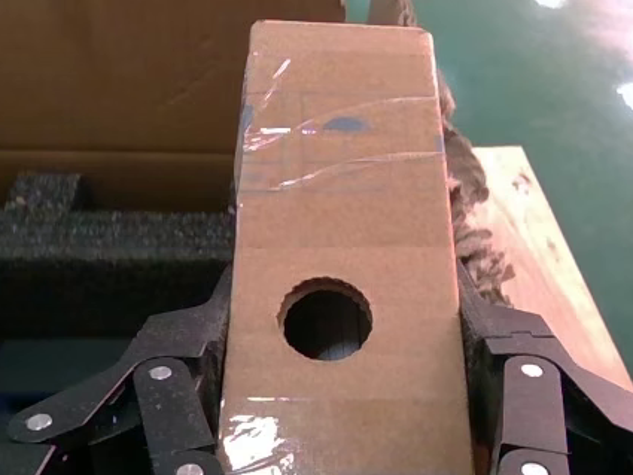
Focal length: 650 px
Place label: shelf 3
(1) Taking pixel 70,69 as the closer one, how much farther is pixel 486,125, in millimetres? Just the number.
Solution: 1268
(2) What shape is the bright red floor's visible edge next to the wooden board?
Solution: The floor is green, not red.
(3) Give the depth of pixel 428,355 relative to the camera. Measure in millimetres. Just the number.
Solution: 130
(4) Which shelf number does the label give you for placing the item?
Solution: Shelf 3
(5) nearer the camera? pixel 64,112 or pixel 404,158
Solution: pixel 404,158
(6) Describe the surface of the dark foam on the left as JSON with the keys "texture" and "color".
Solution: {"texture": "speckled", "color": "dark grey"}
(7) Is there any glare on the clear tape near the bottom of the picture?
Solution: Yes, light reflects off the shiny tape there as bright white patches.
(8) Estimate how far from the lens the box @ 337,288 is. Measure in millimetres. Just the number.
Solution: 139
